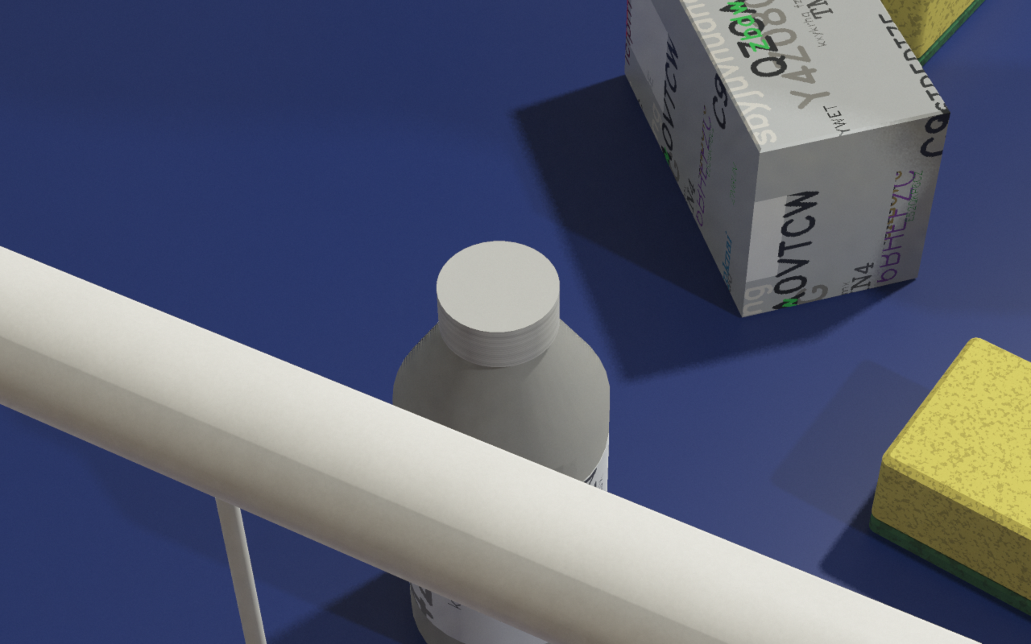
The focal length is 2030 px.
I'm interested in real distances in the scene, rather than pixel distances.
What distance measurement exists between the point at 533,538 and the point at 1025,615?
1.034 ft

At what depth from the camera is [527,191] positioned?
70.5cm

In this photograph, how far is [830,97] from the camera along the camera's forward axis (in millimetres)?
623

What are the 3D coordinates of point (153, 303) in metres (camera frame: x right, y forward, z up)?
(-0.120, 0.673, 0.006)

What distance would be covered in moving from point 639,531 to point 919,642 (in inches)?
1.78

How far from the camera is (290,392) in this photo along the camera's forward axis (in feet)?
1.087

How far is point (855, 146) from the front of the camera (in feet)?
2.028

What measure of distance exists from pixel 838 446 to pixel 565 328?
0.489 ft

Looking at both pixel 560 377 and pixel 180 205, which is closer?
pixel 560 377

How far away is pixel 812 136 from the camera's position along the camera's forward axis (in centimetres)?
61.1

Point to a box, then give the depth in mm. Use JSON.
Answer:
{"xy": [792, 139], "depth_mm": 611}

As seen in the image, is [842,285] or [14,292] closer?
[14,292]

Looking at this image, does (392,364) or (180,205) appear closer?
(392,364)

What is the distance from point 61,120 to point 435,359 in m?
0.280

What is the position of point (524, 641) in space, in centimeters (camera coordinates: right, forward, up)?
(0.3, 56.2, -8.9)

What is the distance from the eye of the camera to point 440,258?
2.245 feet

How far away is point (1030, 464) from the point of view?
22.81 inches

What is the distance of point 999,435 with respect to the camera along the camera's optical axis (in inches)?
23.08
